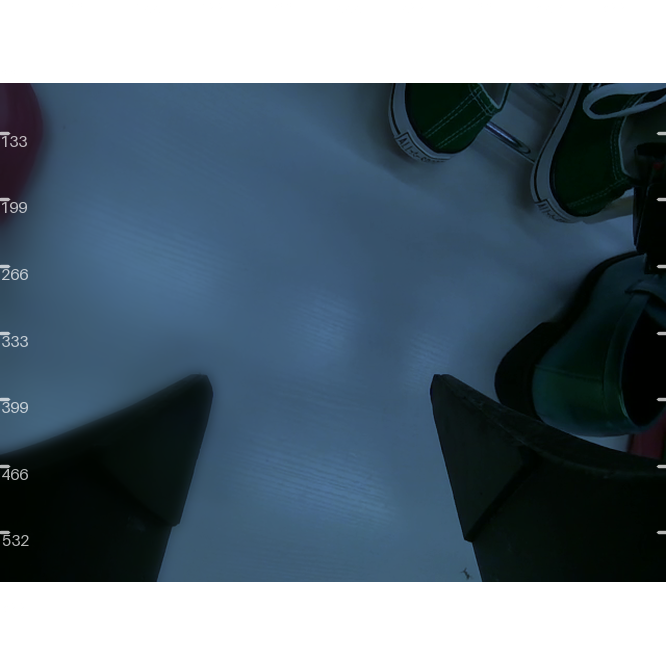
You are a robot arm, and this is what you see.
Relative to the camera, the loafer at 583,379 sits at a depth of 31.0 centimetres.
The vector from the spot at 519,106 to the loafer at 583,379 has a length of 25.1 centimetres.
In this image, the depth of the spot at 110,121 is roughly 25.5 centimetres.
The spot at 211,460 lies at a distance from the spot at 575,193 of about 33.9 centimetres.
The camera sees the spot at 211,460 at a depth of 28.9 centimetres.
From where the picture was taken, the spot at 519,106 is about 36.7 centimetres away.
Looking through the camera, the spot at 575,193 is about 31.0 centimetres away.
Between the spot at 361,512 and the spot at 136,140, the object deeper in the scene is the spot at 361,512.
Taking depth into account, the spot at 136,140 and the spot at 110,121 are 1.8 centimetres apart.
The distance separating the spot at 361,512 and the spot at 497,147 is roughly 33.9 centimetres.
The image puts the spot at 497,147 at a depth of 36.1 centimetres.
